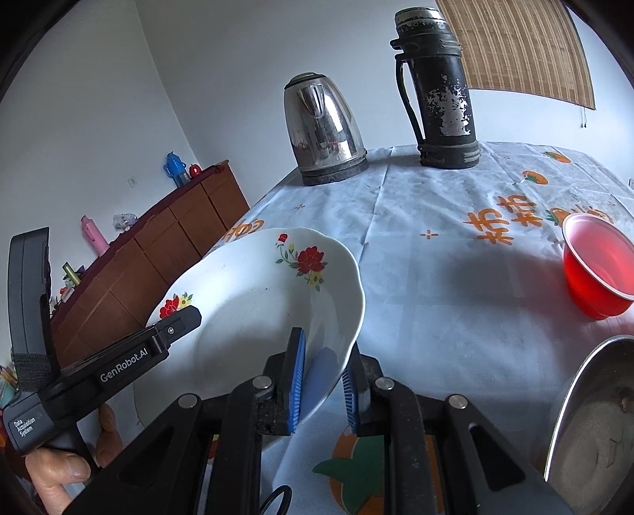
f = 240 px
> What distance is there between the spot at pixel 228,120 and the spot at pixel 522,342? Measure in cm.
241.6 centimetres
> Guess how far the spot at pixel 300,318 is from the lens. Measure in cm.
15.8 centimetres
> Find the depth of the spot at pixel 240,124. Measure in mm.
1801 millimetres
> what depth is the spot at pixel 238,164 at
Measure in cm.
212.9 centimetres
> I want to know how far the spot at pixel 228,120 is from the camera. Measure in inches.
70.6 inches
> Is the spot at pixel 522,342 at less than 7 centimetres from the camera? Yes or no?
No
